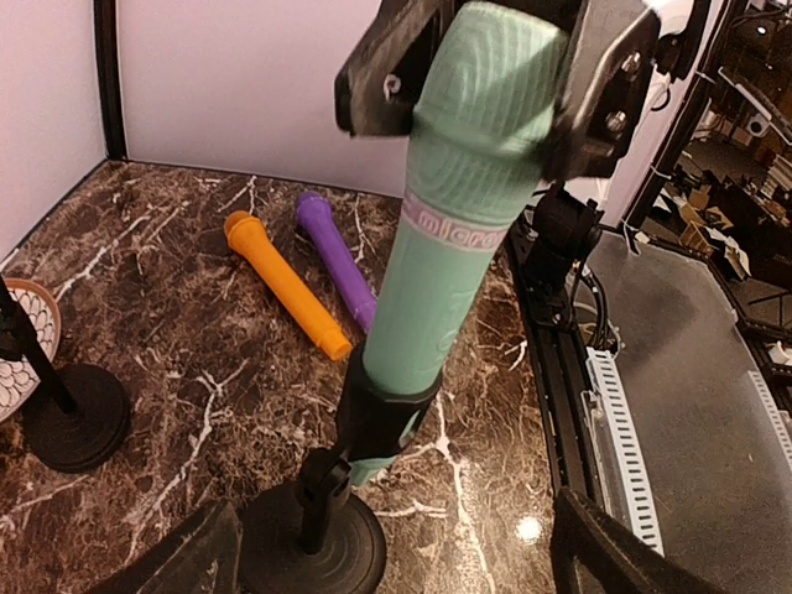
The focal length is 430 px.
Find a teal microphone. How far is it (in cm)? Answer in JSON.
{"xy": [483, 116], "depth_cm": 9.6}
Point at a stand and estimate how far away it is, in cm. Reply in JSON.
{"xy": [78, 411], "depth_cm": 30.0}
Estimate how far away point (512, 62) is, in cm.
9.0
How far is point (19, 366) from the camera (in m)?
0.319
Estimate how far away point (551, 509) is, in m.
0.344
